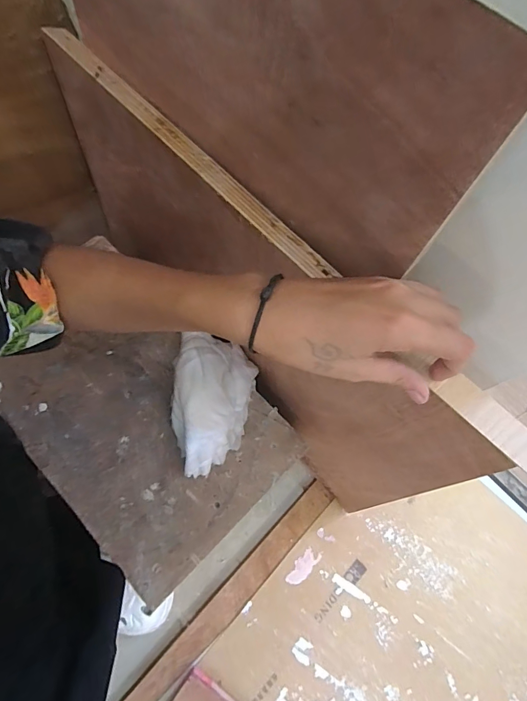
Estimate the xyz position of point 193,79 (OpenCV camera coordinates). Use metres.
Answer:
(-0.052, -0.206, 0.304)

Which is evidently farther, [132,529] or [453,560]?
[453,560]

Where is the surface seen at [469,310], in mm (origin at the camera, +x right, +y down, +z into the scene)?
(155, -29, 293)

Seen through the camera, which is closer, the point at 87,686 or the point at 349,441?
the point at 87,686

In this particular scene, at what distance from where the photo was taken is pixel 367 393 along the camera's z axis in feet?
1.11

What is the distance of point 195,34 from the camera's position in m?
0.27

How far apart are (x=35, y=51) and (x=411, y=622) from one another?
0.82m

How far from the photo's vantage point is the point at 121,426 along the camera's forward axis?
46.9 cm

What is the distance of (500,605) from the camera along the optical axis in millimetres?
553

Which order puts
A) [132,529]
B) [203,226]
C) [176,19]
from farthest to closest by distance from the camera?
[132,529], [203,226], [176,19]

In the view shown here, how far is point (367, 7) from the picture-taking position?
0.595 feet

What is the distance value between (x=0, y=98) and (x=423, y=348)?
1.650 feet

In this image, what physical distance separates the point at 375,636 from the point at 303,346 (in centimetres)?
51.6

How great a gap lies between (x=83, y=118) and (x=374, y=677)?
775 mm

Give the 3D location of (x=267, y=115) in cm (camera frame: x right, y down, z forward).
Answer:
(0.4, -15.7, 26.6)

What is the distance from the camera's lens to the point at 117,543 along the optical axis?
16.90 inches

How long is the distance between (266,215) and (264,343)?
0.429ft

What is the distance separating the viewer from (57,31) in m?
0.39

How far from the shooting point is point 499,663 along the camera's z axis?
1.741 ft

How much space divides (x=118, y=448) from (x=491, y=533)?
538 millimetres

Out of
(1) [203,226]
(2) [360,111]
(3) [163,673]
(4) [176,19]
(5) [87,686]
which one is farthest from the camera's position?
(3) [163,673]

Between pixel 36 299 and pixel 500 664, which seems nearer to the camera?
pixel 36 299

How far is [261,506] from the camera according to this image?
2.008 feet
